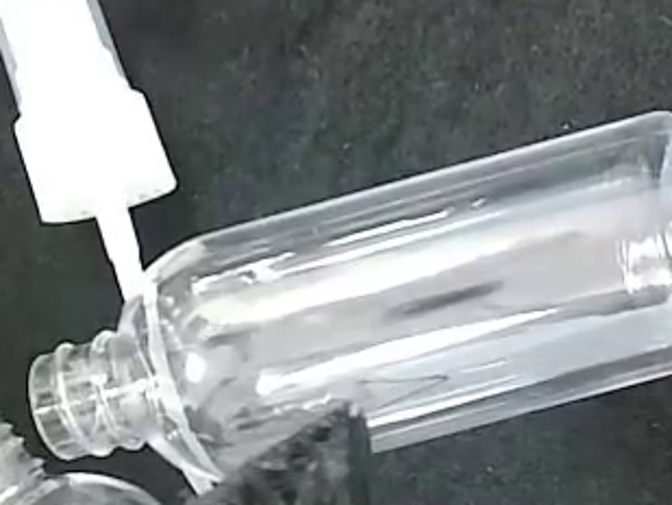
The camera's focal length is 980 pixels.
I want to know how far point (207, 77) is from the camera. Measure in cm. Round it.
Roughly 19 cm from the viewpoint.
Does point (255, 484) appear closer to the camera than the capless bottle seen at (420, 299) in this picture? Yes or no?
Yes.
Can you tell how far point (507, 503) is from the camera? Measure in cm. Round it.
The depth is 18 cm.
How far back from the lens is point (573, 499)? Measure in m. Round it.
Depth: 0.18 m.
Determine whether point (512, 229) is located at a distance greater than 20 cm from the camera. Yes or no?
No.
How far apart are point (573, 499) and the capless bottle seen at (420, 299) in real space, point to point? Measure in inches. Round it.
Estimated: 2 in.
